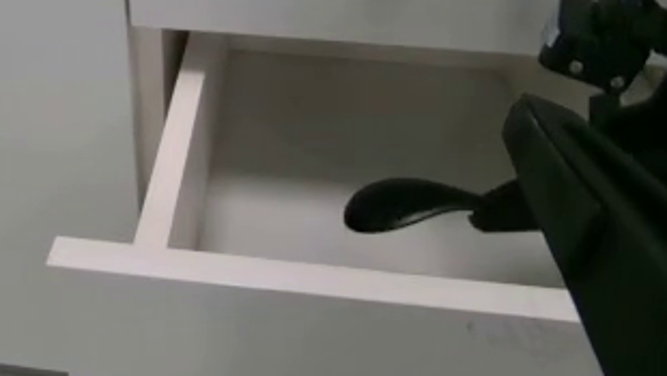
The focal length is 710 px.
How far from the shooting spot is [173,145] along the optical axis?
0.402 m

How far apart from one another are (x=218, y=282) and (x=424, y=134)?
0.372m

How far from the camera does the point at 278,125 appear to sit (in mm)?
616

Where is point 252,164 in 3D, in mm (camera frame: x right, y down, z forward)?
(-67, -19, 582)

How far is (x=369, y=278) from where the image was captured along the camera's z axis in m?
0.315

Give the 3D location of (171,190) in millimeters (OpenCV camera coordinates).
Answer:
(-89, 2, 380)

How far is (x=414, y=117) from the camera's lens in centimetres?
65.2

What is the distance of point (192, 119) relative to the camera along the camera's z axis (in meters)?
0.419

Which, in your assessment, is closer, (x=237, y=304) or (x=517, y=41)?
(x=237, y=304)

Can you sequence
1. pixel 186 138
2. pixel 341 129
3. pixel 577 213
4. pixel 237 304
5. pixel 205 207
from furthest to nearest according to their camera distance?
pixel 341 129, pixel 205 207, pixel 186 138, pixel 237 304, pixel 577 213

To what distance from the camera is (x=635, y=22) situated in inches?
13.24

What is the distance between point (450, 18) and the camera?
0.431 m

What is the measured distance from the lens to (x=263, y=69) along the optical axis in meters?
0.655

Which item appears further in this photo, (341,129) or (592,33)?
(341,129)

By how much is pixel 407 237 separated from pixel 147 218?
0.250 m

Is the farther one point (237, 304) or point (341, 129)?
point (341, 129)

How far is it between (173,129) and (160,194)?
2.02 inches

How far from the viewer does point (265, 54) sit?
671 millimetres

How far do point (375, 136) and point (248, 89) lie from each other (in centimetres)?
12.0

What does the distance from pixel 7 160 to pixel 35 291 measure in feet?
0.497

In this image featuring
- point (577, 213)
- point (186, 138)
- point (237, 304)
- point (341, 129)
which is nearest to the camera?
point (577, 213)

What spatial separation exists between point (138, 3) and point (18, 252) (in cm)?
25.9

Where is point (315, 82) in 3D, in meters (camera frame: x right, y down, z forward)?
(-0.018, -0.097, 0.657)
